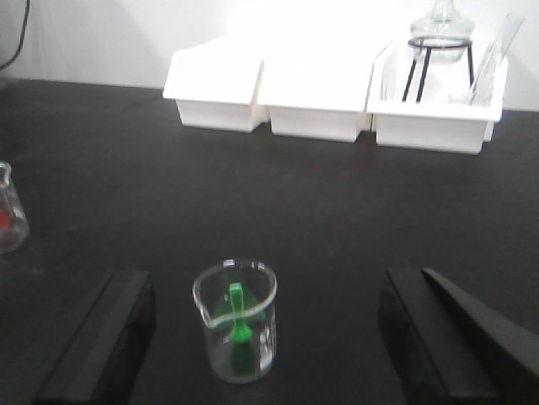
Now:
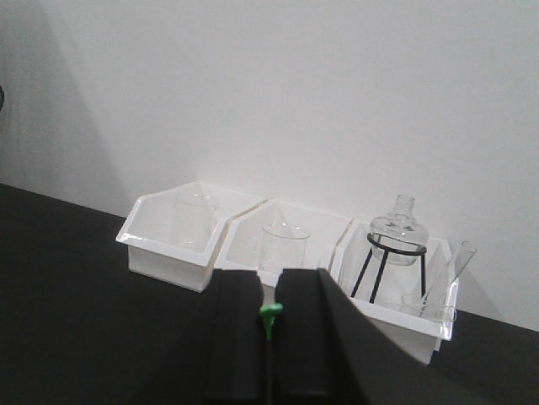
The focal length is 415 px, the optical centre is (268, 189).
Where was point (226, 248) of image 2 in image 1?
[265, 83]
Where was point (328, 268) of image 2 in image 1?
[369, 80]
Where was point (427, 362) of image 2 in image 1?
[478, 150]
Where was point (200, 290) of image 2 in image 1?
[249, 130]
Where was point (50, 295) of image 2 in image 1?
[119, 151]
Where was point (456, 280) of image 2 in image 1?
[504, 62]
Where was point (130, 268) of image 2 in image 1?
[184, 123]
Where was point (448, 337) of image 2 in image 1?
[498, 118]
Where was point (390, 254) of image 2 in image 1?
[434, 53]
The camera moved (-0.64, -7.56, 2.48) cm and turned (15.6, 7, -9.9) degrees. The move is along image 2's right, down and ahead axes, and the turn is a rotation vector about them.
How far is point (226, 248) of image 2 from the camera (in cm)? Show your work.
In image 1: (265, 83)
Lens distortion: small
Without the rotation = (265, 83) rotated by (-15.6, -7, 9.9) degrees = (223, 194)
Parallax in y = 194 − 248 = -54 px
Pixels from centre = 194 − 189 = 5 px
Depth = (focal length × move down − pixels from centre × move ahead) ÷ parallax = (415 × (-7.56) − 5 × 2.48) ÷ (-54) = (-3137.4 − 12.4) ÷ (-54) = -3149.8 ÷ (-54) = 58.3 cm
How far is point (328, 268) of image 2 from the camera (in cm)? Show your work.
In image 1: (369, 80)
Lens distortion: small
Without the rotation = (369, 80) rotated by (-15.6, -7, 9.9) degrees = (321, 210)
Parallax in y = 210 − 268 = -58 px
Pixels from centre = 210 − 189 = 21 px
Depth = (focal length × move down − pixels from centre × move ahead) ÷ parallax = (415 × (-7.56) − 21 × 2.48) ÷ (-58) = (-3137.4 − 52.08) ÷ (-58) = -3189.48 ÷ (-58) = 55.0 cm
